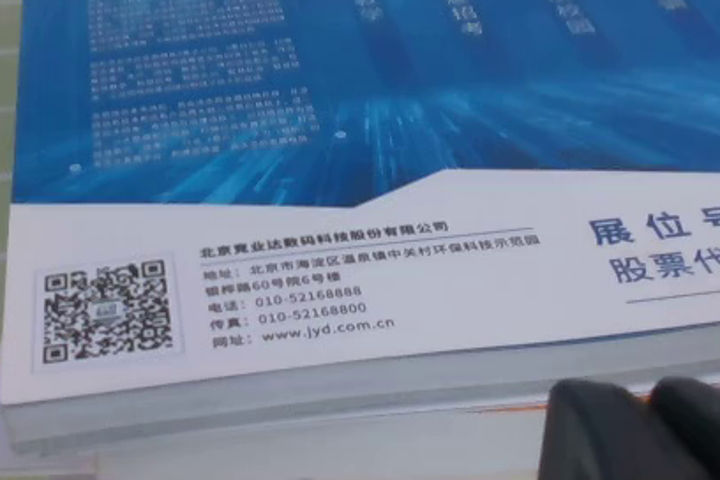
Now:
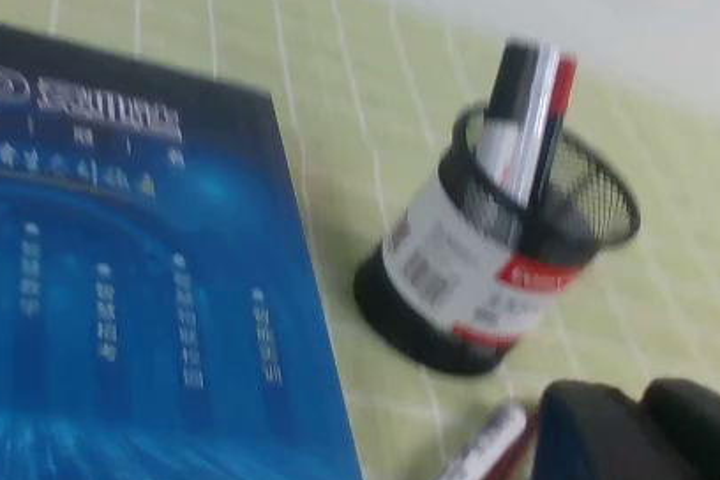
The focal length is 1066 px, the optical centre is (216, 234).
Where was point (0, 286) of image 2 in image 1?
[336, 6]
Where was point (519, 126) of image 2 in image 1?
out of view
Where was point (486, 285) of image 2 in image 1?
out of view
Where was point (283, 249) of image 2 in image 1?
out of view
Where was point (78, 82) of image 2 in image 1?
out of view
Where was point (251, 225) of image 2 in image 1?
out of view
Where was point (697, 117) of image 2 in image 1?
out of view
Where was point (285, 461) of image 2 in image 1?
out of view
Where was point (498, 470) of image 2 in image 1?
out of view
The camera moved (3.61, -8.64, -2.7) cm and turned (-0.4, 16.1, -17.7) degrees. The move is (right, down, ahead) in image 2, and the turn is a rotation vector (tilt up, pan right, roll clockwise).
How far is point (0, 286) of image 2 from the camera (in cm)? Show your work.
Match in image 1: (336, 6)
Lens distortion: small
Without the rotation = (336, 6) rotated by (0.4, -16.1, 17.7) degrees = (104, 0)
Shift in y = 0 − 286 = -286 px
Pixels from centre = 0 − 234 = -234 px
Depth = (focal length × move down − pixels from centre × move ahead) / shift = (1066 × (-8.64) − (-234) × (-2.7)) / (-286) = (-9210.24 − 631.8) / (-286) = -9842.04 / (-286) = 34.4 cm
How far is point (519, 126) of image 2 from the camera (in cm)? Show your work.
Match in image 1: out of view, so can't triangulate
Estimated depth ≈ 46.5 cm
